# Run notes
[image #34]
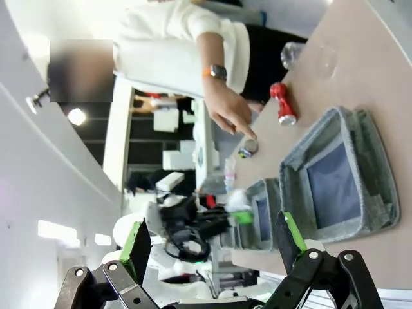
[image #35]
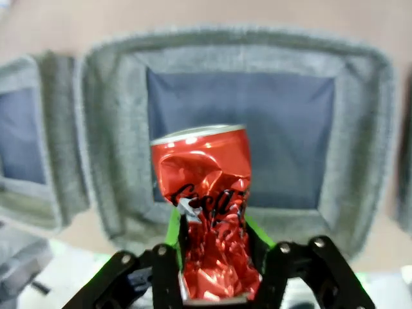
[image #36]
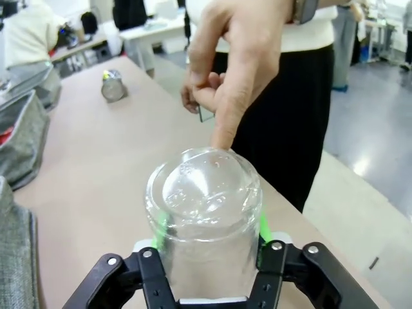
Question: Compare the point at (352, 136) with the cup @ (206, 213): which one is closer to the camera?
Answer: the cup @ (206, 213)

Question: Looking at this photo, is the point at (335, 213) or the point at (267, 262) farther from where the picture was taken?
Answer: the point at (335, 213)

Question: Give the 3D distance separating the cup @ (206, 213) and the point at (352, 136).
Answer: 195cm

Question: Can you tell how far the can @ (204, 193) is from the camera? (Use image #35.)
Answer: 12cm

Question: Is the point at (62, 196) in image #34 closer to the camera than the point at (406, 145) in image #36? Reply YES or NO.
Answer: NO

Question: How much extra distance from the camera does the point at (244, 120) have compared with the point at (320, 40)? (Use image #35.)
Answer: 9cm

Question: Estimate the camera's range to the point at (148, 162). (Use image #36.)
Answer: 31cm

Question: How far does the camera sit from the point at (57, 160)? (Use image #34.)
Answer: 260cm

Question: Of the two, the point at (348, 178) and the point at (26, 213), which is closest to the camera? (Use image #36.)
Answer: the point at (26, 213)

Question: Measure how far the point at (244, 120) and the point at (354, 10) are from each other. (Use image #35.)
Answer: 19cm

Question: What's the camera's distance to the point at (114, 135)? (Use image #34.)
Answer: 638cm

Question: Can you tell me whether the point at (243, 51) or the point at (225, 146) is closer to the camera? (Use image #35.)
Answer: the point at (225, 146)

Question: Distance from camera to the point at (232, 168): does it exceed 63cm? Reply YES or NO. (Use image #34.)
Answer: YES

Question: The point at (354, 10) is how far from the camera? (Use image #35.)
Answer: 19cm

